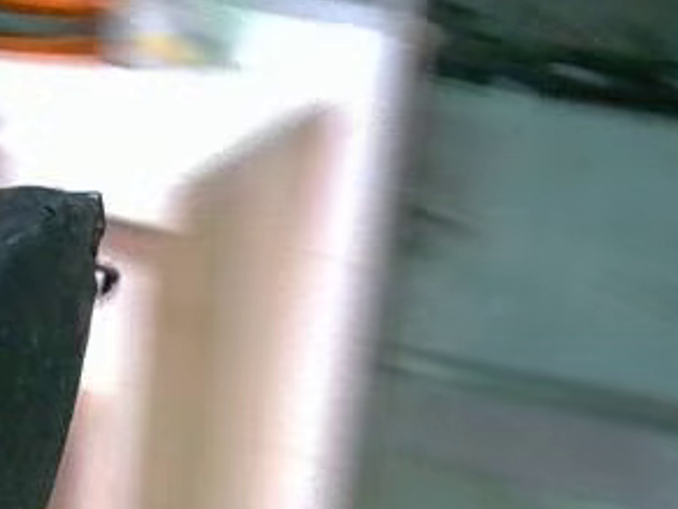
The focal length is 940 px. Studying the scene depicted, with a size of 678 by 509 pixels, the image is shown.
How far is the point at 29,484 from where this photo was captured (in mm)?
83

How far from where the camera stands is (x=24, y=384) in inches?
3.16

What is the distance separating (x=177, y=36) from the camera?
926mm

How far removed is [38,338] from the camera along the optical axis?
0.083 meters

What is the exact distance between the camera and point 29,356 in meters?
0.081

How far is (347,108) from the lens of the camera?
1.049 meters

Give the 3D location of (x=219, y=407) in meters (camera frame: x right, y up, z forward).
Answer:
(-0.110, -0.139, 0.885)

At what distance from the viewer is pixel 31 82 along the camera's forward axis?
2.719 ft

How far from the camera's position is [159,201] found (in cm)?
61.5

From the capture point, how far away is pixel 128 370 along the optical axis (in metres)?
0.671

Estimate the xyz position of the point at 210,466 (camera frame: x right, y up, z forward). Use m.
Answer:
(-0.118, -0.192, 0.887)
